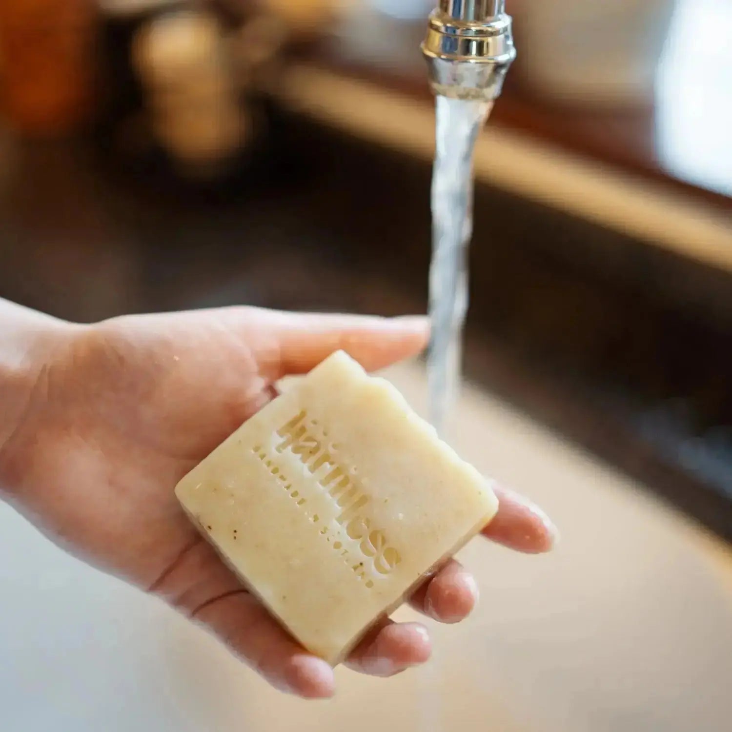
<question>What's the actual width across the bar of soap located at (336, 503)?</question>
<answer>I'd estimate 7.6 centimetres.</answer>
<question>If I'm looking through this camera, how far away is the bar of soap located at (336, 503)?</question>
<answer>Looks like 38.3 centimetres.</answer>
